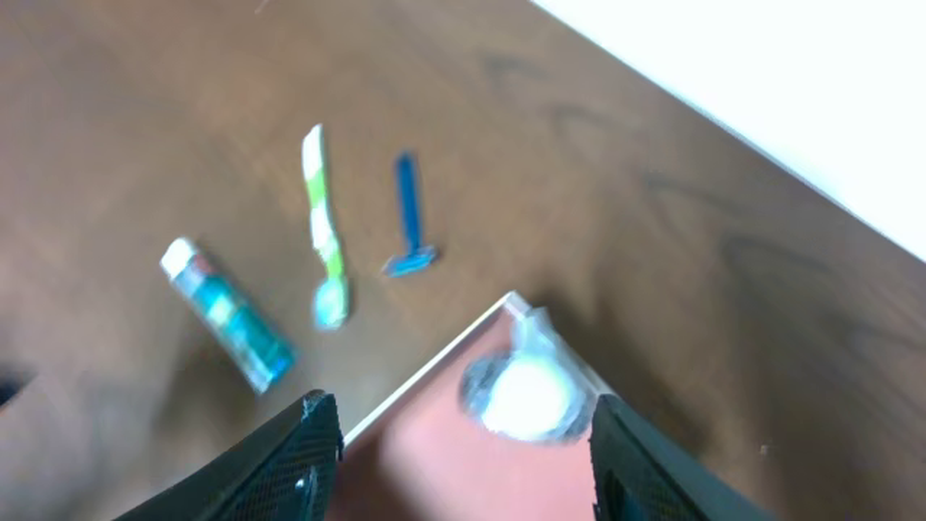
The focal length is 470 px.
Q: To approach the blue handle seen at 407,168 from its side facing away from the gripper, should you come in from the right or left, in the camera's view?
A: left
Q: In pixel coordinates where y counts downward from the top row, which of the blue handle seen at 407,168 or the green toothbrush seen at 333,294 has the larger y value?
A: the green toothbrush
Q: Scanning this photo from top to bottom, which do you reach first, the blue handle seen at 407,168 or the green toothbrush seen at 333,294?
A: the blue handle
